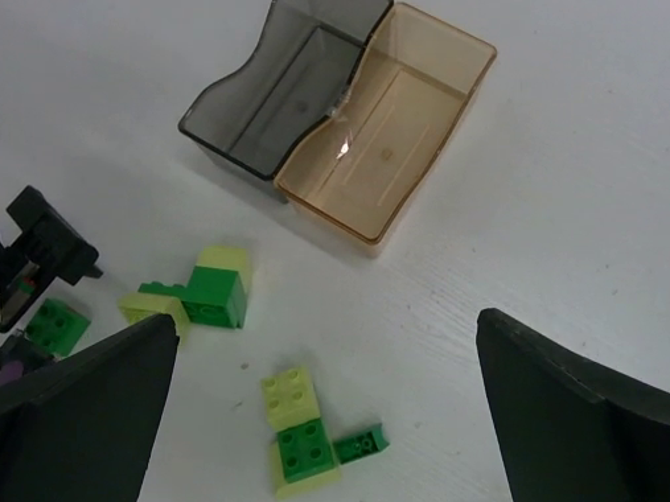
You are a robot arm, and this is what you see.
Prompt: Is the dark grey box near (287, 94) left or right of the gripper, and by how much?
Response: 3.9 cm to the left

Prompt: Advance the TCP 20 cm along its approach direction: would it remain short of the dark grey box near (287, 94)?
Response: yes

